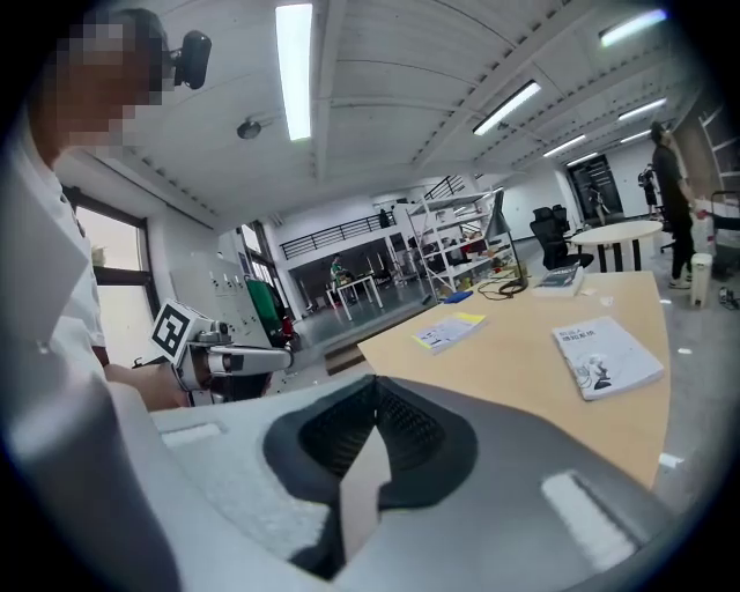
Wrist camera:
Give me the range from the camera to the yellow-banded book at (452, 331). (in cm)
Roughly 61.1cm.

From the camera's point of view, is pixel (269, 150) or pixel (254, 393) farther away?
Pixel (269, 150).

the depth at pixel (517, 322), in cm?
Roughly 50.3cm.

